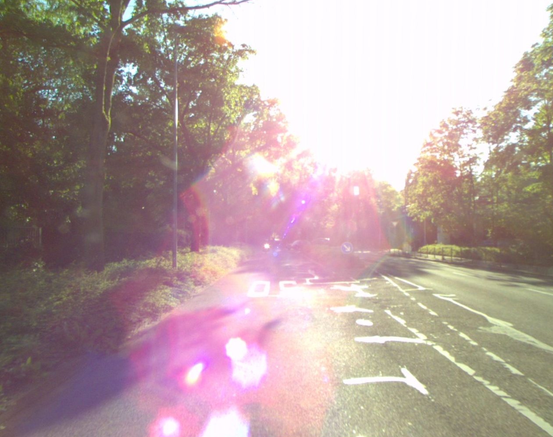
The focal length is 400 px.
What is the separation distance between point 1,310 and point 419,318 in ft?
24.1

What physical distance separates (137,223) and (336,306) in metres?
21.9

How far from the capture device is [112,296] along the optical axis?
734 centimetres

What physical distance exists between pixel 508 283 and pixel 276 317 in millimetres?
11713

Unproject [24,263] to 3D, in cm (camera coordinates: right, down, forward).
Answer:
(-783, 140, 1250)

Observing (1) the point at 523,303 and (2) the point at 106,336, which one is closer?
(2) the point at 106,336

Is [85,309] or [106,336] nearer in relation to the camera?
[106,336]

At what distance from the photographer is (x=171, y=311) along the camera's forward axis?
885 cm

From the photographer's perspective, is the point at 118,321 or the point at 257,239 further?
the point at 257,239

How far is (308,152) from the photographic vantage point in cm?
3196

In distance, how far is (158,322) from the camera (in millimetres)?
7857

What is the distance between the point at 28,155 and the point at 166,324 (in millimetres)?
10496

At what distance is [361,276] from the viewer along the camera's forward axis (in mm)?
17122

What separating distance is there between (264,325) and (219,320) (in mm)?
1049

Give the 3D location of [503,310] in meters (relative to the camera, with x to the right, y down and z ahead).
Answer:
(5.35, 2.17, 9.18)

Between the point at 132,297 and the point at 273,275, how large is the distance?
10216 millimetres

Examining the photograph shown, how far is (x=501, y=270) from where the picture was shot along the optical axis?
70.9ft

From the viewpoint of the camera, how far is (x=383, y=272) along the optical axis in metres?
19.6

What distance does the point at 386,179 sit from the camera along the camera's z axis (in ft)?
248

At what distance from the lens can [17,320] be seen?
5.16 metres

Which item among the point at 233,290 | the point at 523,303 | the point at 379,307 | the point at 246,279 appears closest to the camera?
the point at 379,307

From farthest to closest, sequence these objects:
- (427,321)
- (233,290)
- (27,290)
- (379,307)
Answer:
(233,290) → (379,307) → (427,321) → (27,290)

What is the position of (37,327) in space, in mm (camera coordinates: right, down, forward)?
(-3242, 1496, 5410)
